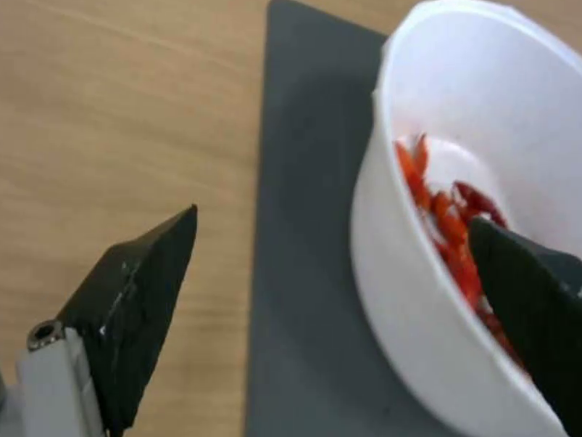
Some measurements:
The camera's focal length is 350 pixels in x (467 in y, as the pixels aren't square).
Operator: Is distance camera to pixel (558,197) smaller than 0.48 m?
Robot: Yes
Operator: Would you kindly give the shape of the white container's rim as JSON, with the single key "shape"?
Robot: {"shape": "rounded"}
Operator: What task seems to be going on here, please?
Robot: The gripper seems to be reaching into a white container, perhaps to pick up or drop off some small red items.
Operator: Pixel (298,424) or pixel (548,241): which one is farther away from the camera?
Robot: pixel (548,241)
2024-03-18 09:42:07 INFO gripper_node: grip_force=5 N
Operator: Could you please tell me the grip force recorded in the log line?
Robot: 5 N
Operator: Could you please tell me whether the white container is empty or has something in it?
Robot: The white container has some small red items in it.
Operator: how much behind pixel (240,409) is pixel (534,178)
Give it in m. Number only.
Robot: 0.076
Operator: I wonder if the bowl at (421,329) is further away from the camera than pixel (69,62).
Robot: No
